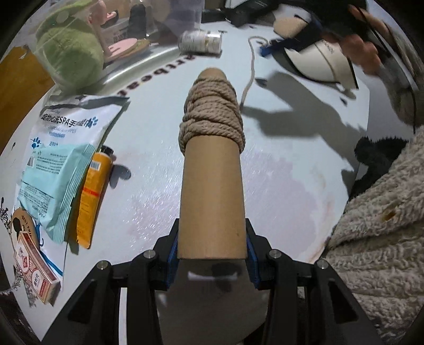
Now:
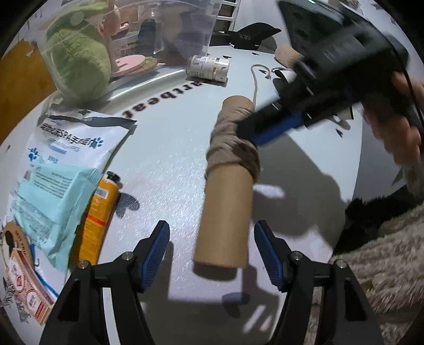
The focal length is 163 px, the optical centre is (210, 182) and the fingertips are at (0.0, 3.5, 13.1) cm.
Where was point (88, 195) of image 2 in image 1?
[82, 169]
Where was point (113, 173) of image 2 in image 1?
[105, 146]
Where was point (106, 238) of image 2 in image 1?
[100, 209]
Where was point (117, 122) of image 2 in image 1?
[110, 101]
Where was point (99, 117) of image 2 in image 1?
[94, 99]
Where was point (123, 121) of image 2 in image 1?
[117, 99]
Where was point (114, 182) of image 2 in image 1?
[107, 155]
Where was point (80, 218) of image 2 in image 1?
[75, 190]
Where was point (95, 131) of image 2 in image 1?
[90, 112]
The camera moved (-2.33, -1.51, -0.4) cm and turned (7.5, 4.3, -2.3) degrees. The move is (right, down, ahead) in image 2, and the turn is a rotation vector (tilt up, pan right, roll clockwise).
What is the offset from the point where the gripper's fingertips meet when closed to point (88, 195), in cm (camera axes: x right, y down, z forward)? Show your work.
In image 1: (82, 169)
Lens distortion: too large to triangulate
Depth by eye ≈ 12.6 cm
Right of the camera ≈ -12.0 cm
Down from the camera ≈ 1.3 cm
From the fingertips = (right, down, depth) - fingertips = (-12.0, 1.3, 12.6) - (0.0, 3.5, 13.1) = (-12.0, -2.2, -0.5) cm
Would the fingertips close on that exact spot? no
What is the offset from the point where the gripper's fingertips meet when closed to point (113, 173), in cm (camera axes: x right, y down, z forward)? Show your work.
In image 1: (105, 146)
Lens distortion: too large to triangulate
Depth by eye ≈ 15.0 cm
Right of the camera ≈ -10.3 cm
Down from the camera ≈ -0.9 cm
From the fingertips = (right, down, depth) - fingertips = (-10.3, -0.9, 15.0) - (0.0, 3.5, 13.1) = (-10.3, -4.4, 1.9) cm
Would the fingertips close on that exact spot? no
